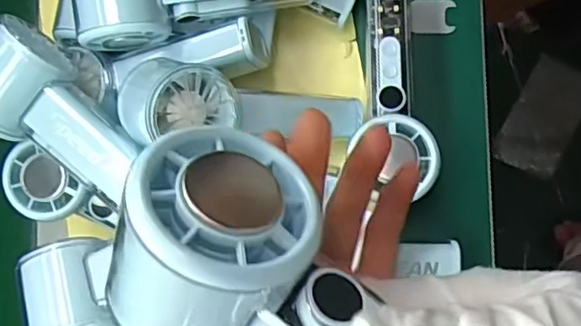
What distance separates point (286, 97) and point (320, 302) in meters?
0.23

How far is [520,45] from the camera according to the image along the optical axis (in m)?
1.11

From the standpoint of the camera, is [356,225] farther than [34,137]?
No

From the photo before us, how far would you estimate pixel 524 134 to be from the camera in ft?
3.55

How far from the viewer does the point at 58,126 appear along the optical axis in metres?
0.38

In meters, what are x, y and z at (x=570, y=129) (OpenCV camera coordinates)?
(0.503, -0.060, 1.085)

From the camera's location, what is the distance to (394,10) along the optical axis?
16.21 inches

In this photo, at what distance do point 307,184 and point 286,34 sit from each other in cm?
28.2

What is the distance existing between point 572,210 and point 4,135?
3.266 feet

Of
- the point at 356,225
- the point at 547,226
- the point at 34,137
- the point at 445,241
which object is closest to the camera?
the point at 356,225

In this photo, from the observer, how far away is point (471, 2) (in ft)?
1.44

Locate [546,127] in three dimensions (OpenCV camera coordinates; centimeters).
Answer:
(45.7, -6.3, 107.8)

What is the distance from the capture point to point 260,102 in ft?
1.22

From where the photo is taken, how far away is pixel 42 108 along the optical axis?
37.4 cm

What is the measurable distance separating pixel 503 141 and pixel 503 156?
0.087 feet

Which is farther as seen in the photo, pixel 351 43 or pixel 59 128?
pixel 351 43

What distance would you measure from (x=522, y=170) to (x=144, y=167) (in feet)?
3.35

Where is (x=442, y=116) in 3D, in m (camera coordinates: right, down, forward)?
(0.110, -0.034, 0.435)

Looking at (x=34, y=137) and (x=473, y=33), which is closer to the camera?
(x=34, y=137)

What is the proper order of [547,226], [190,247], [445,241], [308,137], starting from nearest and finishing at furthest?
[190,247], [308,137], [445,241], [547,226]

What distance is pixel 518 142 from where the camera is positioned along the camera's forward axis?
1.09 meters

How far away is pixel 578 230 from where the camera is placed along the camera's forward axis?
1.06 metres

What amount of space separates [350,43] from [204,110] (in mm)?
141
